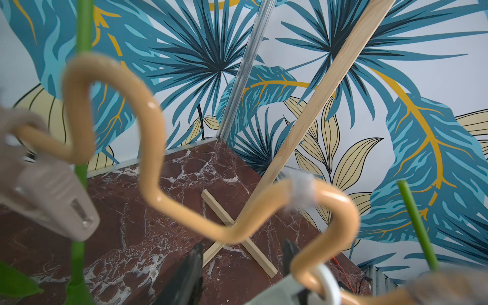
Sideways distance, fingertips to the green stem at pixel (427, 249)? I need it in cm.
right 10.3
